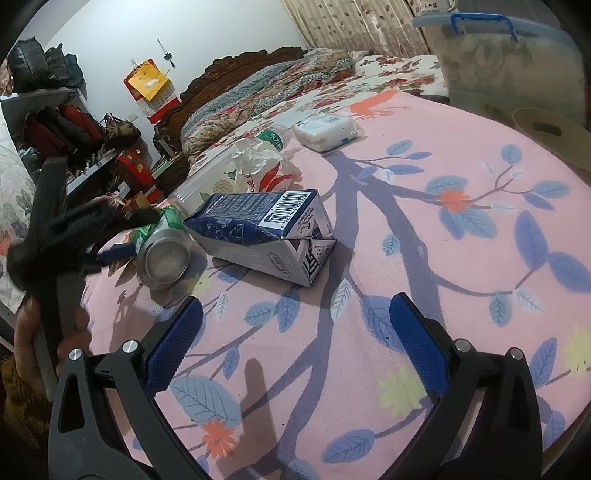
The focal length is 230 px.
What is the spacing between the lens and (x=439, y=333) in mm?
69

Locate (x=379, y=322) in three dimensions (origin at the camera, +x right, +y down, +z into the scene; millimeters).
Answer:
(47, 47, 113)

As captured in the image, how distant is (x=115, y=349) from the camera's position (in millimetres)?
184

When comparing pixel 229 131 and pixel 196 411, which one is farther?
pixel 229 131

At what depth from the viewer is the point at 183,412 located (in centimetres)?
11.2

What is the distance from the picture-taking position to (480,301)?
91 mm

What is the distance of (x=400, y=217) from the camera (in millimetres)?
159

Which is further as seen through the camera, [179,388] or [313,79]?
[313,79]

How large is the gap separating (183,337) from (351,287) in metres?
0.100

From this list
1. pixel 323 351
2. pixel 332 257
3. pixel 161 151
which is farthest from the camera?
pixel 161 151

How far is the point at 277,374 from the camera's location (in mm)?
115

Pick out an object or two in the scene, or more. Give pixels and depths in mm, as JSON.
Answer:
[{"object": "blue milk carton", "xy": [266, 229], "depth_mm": 127}]

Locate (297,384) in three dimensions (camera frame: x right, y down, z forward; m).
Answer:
(0.001, 0.081, 0.107)

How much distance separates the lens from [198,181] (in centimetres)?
24.9

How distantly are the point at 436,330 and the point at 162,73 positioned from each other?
2659mm

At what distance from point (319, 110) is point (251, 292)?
32.11 inches

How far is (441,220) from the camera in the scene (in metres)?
0.139

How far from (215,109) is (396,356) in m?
2.031
